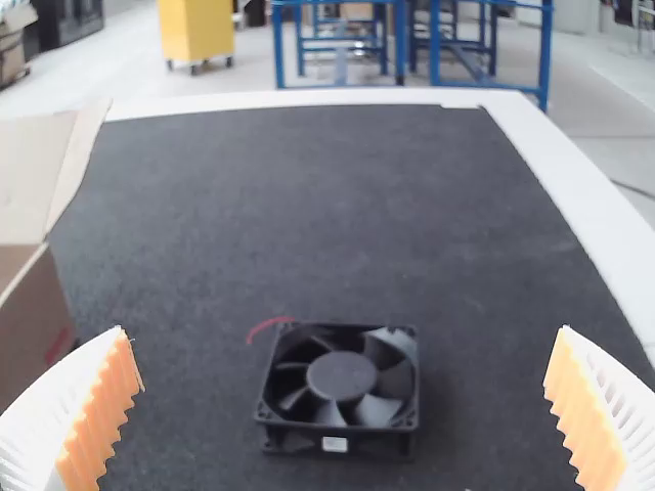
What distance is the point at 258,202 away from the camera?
2.035 ft

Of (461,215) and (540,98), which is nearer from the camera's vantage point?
(461,215)

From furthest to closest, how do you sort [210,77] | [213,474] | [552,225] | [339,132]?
[210,77] > [339,132] > [552,225] > [213,474]

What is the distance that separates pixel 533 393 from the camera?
1.159 ft

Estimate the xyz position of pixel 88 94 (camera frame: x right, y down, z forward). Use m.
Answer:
(-2.222, -1.474, 4.439)

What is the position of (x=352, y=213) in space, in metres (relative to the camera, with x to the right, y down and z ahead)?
(0.018, -0.046, 0.587)

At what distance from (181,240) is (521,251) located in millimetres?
334

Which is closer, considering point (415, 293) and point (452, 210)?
point (415, 293)

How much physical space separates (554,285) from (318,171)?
33.4 centimetres

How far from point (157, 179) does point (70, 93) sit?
185.71 inches

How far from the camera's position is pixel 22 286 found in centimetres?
33.1

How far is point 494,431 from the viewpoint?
0.328 meters

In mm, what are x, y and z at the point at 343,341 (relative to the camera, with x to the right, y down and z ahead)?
(6, 56, 376)

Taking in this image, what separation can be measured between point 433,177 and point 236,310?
0.321 m

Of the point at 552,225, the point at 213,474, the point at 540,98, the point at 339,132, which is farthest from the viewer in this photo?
the point at 540,98

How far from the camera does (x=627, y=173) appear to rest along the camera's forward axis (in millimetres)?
2608

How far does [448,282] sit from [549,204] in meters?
0.215

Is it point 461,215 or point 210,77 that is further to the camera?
point 210,77

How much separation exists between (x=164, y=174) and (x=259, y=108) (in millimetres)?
286

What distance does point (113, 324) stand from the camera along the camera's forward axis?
433 mm

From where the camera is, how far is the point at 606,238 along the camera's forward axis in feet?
1.771

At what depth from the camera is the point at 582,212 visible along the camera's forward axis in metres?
0.593

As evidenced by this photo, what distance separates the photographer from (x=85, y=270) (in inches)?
20.01
